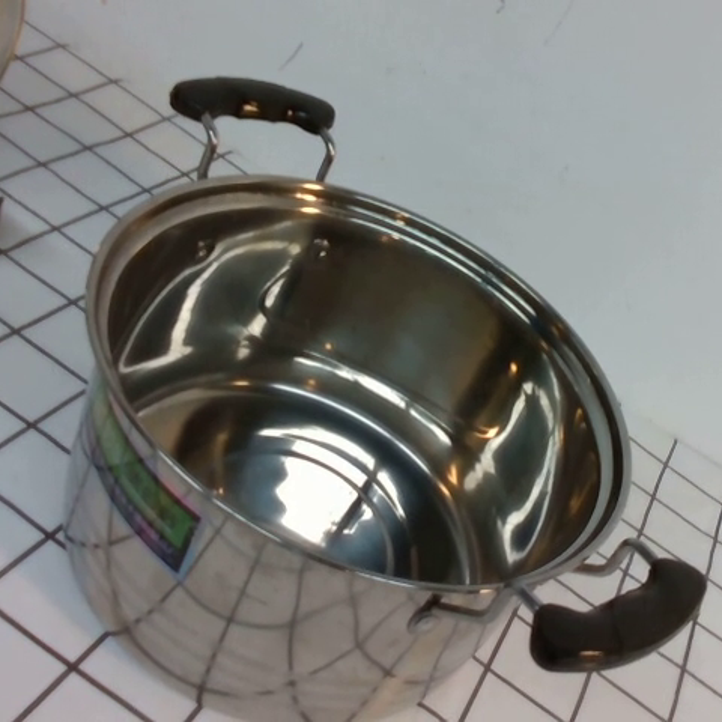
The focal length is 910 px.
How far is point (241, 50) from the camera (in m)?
0.64
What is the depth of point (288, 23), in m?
0.62
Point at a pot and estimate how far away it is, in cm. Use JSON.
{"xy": [351, 439], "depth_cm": 49.3}
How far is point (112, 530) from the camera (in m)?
0.33
